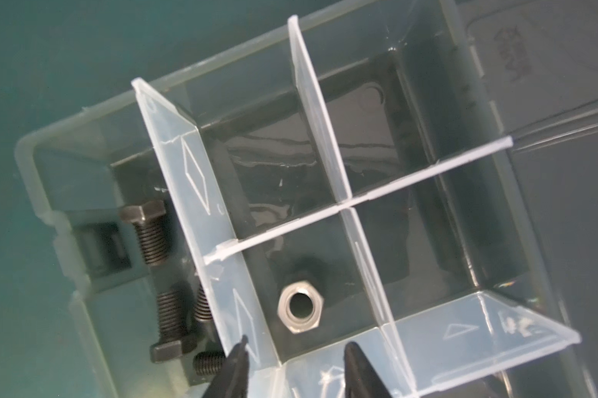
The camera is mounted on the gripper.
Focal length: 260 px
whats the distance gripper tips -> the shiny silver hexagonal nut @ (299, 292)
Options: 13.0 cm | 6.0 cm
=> 6.0 cm
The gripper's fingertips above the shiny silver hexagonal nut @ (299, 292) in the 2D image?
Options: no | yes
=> no
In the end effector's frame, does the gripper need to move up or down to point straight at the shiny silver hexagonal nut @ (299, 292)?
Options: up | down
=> down
